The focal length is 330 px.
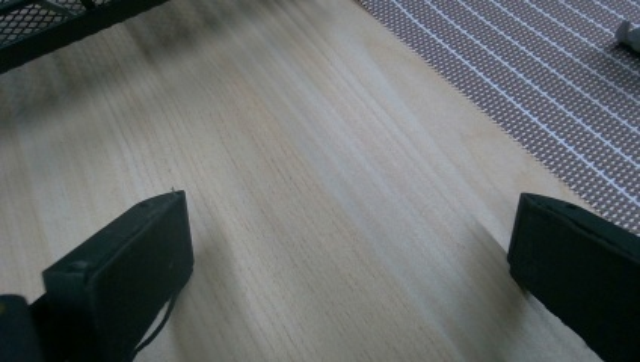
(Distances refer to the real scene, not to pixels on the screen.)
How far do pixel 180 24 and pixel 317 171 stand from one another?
0.314 feet

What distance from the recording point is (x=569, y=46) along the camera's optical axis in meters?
0.134

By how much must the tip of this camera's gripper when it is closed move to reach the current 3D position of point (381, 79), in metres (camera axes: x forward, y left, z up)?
(0.016, -0.015, 0.046)

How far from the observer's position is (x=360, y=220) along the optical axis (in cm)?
10.3

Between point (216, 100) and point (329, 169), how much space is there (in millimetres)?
52

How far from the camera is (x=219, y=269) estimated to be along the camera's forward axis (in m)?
0.097

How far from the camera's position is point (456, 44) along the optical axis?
0.135 metres

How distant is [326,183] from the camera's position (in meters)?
0.109

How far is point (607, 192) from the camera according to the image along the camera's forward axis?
0.105 m

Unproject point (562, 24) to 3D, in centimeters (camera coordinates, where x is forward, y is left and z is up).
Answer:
(14.0, -10.4, 6.7)

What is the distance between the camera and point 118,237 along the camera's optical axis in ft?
0.206

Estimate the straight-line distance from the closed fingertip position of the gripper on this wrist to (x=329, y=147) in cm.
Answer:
1.9

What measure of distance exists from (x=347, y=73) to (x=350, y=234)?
0.066 meters

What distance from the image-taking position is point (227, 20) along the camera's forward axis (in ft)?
0.475

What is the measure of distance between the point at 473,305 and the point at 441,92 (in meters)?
0.076

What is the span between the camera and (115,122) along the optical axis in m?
0.121

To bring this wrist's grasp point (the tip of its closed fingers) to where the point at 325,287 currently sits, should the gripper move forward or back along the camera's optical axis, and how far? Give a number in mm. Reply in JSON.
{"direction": "back", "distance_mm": 18}

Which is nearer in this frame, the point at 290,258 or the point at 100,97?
the point at 290,258

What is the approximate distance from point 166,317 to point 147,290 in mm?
28

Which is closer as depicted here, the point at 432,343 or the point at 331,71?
the point at 432,343

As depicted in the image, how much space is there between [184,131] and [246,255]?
0.172 ft

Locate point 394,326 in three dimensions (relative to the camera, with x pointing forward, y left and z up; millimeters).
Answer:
(89, -21, -40)

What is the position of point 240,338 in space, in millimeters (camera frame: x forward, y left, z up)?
(89, 21, -43)

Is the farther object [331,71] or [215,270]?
[331,71]

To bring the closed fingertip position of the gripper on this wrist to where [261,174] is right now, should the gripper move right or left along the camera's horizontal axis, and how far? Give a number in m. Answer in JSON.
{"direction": "left", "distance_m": 0.028}
